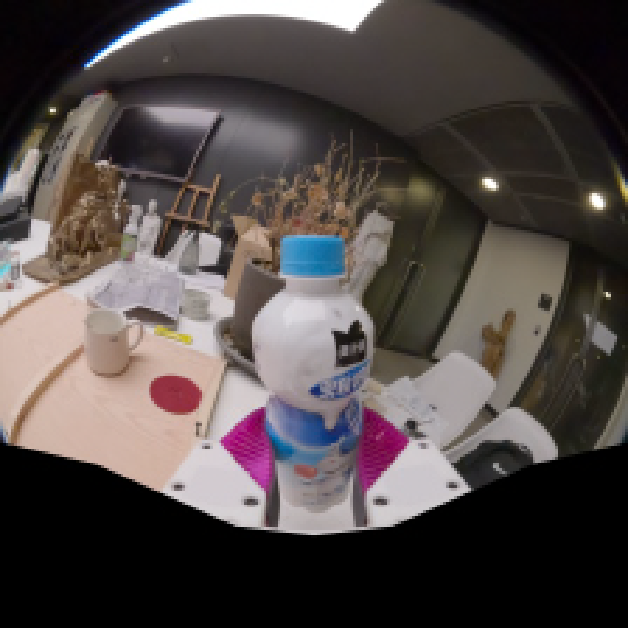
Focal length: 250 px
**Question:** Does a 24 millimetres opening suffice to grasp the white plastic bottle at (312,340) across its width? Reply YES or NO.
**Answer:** NO

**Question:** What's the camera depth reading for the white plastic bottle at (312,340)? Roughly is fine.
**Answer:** approximately 84 millimetres

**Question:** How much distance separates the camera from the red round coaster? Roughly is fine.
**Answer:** approximately 322 millimetres

